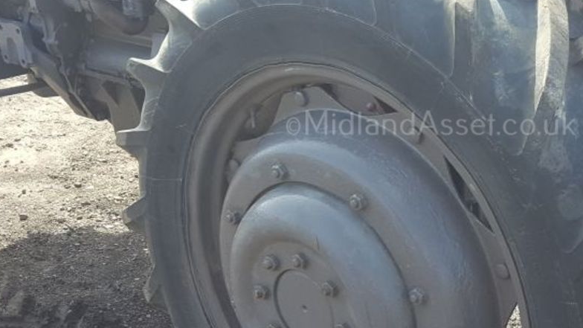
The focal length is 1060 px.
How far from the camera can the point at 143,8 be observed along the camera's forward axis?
3536 mm

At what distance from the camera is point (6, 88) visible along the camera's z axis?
4.10m

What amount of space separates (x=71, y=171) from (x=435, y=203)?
3.12 meters

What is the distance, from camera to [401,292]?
203 cm

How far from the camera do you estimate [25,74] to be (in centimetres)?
423

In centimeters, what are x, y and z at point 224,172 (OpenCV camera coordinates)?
(-15, 2, 240)

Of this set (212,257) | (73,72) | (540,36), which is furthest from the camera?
(73,72)

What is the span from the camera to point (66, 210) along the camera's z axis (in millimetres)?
4433

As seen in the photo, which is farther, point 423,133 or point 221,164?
point 221,164

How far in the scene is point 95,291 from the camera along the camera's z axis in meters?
3.68

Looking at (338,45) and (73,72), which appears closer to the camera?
(338,45)

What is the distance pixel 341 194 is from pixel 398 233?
0.16 meters

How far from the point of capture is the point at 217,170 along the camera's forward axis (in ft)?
7.86

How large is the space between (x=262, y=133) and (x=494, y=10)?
2.49 feet

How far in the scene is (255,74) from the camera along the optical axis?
213cm

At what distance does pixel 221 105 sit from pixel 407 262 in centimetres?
53

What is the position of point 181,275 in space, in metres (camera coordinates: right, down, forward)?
(-0.25, 0.26, 2.52)

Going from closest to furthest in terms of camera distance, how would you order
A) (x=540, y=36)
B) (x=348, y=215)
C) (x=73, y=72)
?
(x=540, y=36) → (x=348, y=215) → (x=73, y=72)

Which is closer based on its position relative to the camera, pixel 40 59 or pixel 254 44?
pixel 254 44

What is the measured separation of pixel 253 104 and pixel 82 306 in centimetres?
155

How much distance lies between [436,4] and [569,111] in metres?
0.31

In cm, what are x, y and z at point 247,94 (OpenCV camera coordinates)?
(-9, -14, 220)

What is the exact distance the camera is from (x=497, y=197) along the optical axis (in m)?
1.74
